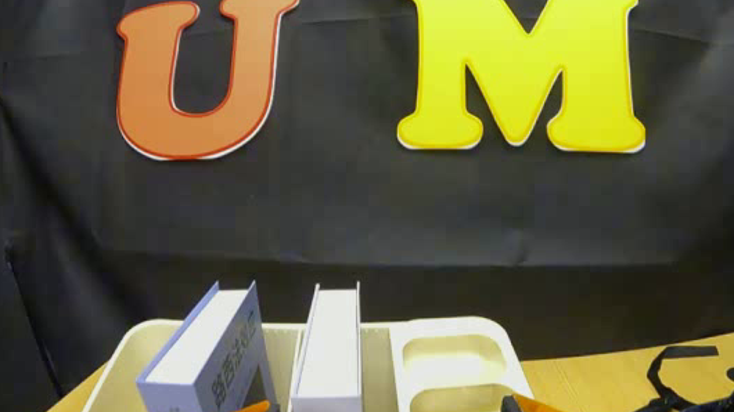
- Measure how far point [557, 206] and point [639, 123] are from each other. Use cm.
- About 18.4 centimeters
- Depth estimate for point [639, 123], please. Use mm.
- About 518 millimeters
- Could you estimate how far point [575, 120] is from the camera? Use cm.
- About 53.7 centimeters
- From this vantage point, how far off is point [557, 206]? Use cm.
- About 55.7 centimeters
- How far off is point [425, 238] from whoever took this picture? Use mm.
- About 582 millimeters
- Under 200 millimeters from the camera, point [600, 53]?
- No
